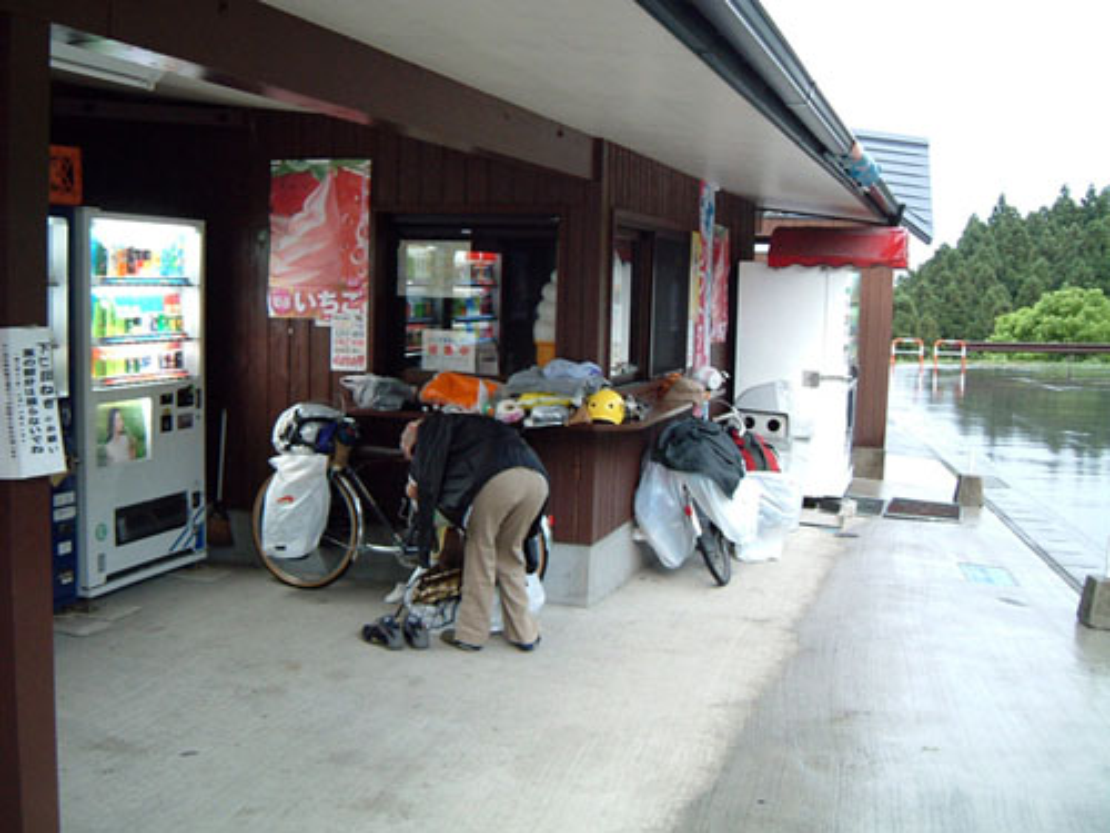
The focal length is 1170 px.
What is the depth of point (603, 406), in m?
6.625
